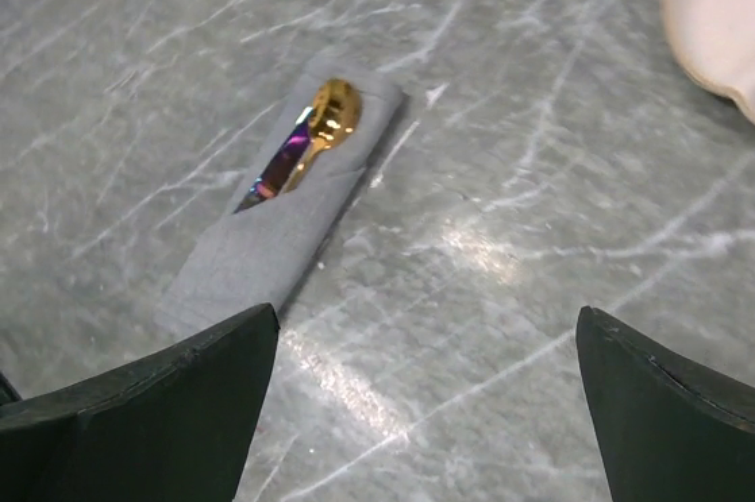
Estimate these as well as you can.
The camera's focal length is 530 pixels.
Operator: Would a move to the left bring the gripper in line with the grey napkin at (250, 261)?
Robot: Yes.
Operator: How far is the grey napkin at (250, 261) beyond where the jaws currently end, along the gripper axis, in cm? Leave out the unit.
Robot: 17.1
